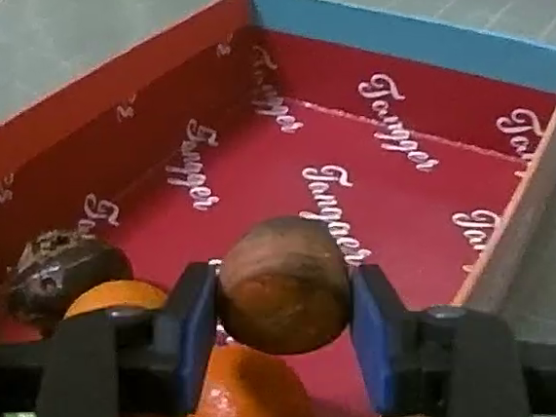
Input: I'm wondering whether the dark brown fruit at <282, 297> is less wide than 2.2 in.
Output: yes
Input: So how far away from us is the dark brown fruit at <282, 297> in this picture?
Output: That's 12.4 cm.
